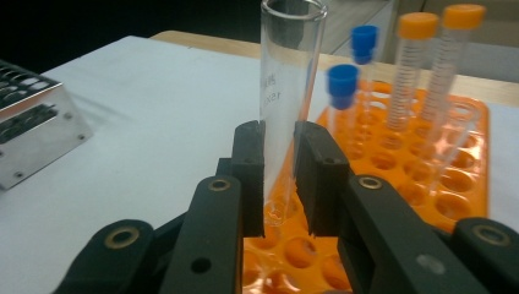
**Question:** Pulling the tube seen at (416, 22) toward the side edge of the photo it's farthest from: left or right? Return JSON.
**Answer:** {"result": "left"}

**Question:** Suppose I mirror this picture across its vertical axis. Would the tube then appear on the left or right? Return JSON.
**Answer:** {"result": "left"}

